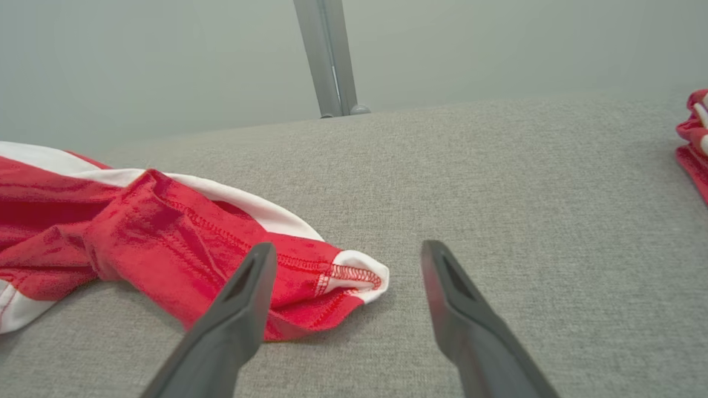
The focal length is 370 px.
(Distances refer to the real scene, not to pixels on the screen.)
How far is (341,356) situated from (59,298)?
0.573 ft

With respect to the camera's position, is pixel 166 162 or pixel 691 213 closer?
pixel 691 213

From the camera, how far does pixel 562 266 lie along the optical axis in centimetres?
17.5

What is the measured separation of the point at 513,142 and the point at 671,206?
9.8 centimetres

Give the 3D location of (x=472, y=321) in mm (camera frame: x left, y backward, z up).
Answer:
(-26, -79, -27)

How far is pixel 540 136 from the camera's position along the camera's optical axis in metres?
0.27

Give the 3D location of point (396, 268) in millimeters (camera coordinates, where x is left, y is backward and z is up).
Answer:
(-22, -186, -36)

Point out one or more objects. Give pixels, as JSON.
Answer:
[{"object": "garment", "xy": [173, 246]}]

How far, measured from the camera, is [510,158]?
25.0 cm

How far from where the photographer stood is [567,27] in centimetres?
51.3

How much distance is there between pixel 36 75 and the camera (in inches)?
25.14

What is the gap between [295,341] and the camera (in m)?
0.16

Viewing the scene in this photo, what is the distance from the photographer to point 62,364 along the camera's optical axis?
0.17 m

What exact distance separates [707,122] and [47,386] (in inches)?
14.65

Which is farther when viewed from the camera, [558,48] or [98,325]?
[558,48]

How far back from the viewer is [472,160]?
253 millimetres

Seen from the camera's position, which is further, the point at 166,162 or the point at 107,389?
the point at 166,162

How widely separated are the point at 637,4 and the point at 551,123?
1.172 ft
